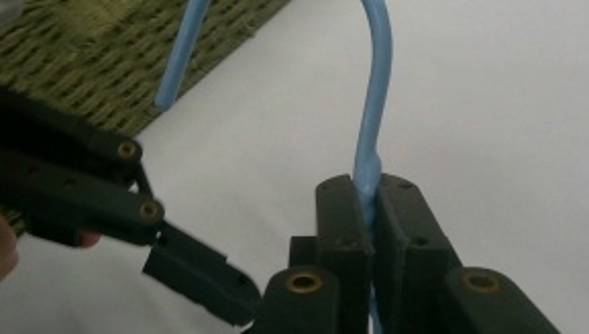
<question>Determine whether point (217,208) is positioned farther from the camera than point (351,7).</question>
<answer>No.</answer>
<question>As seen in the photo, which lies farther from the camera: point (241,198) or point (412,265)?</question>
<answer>point (241,198)</answer>
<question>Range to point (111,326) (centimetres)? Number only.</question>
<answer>25.2</answer>
